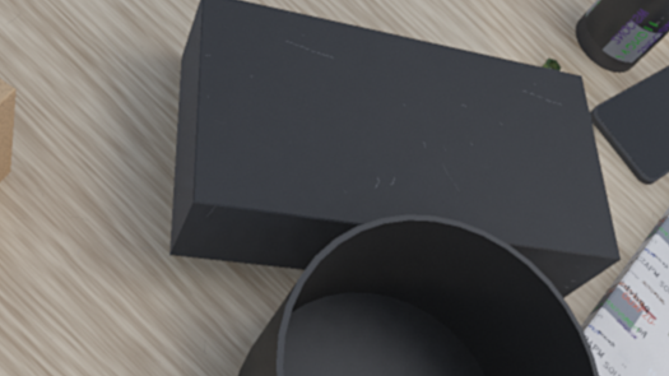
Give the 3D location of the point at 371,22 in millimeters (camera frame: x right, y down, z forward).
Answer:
(27, -120, 625)

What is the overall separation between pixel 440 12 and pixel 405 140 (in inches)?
7.71

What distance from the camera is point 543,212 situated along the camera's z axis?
506 millimetres

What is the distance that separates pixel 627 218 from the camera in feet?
2.031

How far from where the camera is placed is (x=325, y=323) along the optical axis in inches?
19.29

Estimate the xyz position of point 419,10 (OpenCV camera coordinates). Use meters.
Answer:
(0.065, -0.134, 0.648)

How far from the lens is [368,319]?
501 millimetres

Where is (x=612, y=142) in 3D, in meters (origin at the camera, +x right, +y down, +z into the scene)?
(0.212, -0.035, 0.646)

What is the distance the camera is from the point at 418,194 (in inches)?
18.91

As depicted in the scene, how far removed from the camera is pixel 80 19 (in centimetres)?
53.9

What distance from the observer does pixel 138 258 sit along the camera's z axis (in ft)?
1.559

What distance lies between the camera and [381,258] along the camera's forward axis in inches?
18.42

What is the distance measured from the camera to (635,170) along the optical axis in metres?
0.639
